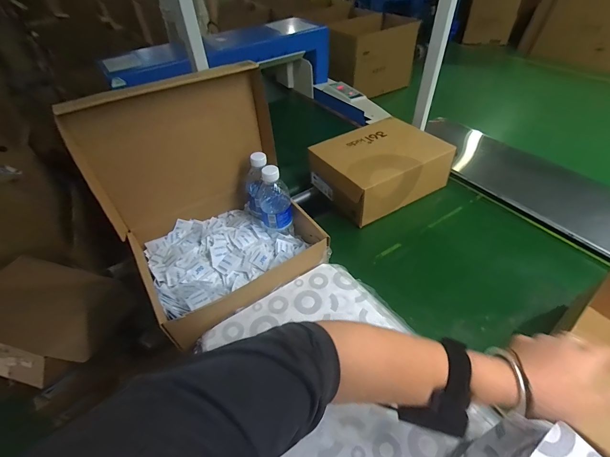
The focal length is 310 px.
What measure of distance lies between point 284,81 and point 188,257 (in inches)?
41.69

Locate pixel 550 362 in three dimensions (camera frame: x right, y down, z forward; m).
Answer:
(0.235, 0.128, 0.299)

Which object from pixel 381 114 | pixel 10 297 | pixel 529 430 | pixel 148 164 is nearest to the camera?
pixel 529 430

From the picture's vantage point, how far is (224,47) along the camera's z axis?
1.15 meters

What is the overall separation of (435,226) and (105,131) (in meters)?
0.70

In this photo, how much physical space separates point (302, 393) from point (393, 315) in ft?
1.02

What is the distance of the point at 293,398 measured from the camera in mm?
243

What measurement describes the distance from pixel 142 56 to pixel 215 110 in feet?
2.44

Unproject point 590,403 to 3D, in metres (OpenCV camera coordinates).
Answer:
(0.264, 0.162, 0.289)

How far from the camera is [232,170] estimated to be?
650mm

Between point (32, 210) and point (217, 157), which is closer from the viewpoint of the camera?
point (217, 157)

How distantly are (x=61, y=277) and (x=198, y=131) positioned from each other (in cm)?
53.8

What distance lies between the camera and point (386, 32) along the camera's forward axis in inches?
81.58

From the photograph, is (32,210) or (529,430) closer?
(529,430)

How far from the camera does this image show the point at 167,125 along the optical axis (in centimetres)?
48.7

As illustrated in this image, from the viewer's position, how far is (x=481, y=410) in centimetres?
42.8

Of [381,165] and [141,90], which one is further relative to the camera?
[381,165]

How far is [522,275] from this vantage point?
2.122 ft

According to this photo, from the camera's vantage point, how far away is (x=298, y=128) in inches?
56.16

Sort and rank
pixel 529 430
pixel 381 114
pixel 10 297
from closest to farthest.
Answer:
1. pixel 529 430
2. pixel 10 297
3. pixel 381 114

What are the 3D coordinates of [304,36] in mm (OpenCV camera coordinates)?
(-1, -778, 1263)

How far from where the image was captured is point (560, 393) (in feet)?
0.94

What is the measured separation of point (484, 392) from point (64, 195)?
1.18 metres
